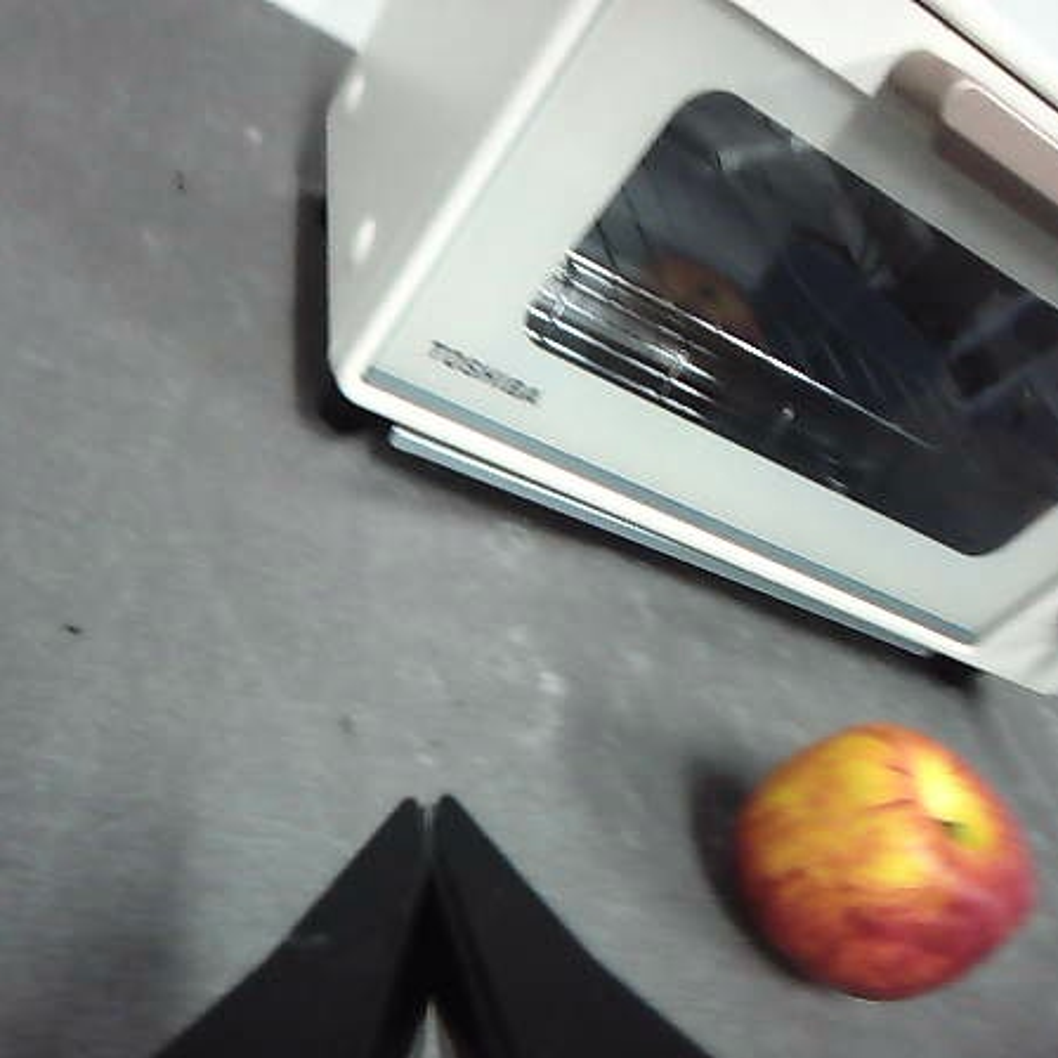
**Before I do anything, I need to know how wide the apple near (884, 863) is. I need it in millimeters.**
Roughly 79mm.

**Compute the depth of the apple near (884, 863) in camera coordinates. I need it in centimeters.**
Roughly 28.3cm.

